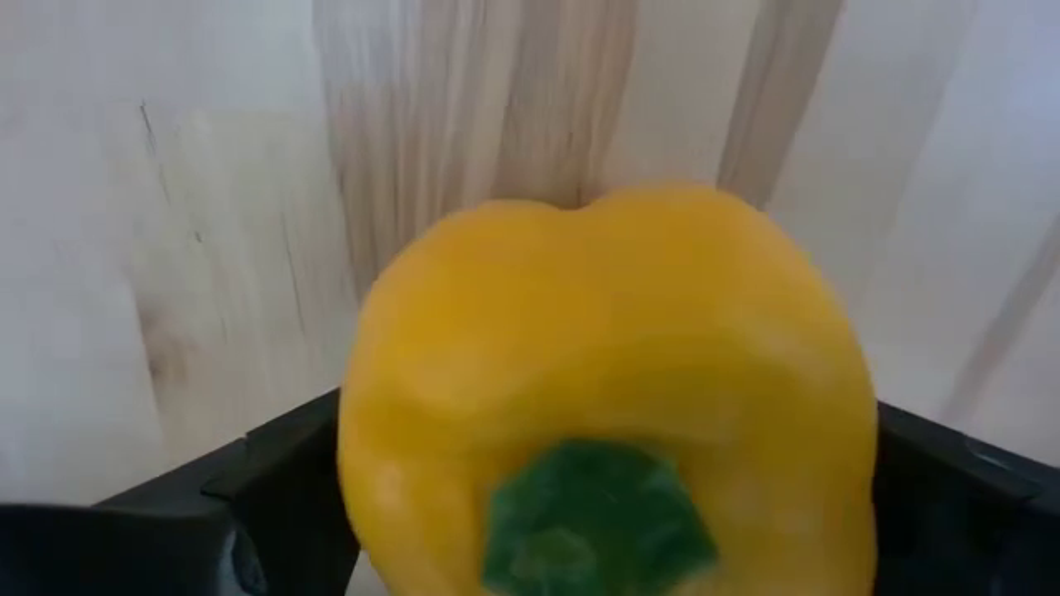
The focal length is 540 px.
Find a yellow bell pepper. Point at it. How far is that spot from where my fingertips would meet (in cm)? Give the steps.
Where the fingertips would meet: at (585, 397), depth ≈ 11.0 cm
Yellow bell pepper: at (608, 389), depth ≈ 6.4 cm
Ahead = object depth - fingertip depth = 6.4 - 11.0 = -4.6 cm
Right of the fingertips ≈ -0.1 cm
Down from the fingertips ≈ -0.9 cm
Total distance = sqrt(ahead^2 + right^2 + down^2) = sqrt((-4.6)^2 + (-0.1)^2 + (-0.9)^2) = 4.7 cm
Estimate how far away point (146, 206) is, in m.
0.121
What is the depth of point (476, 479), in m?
0.067
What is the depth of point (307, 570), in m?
0.074
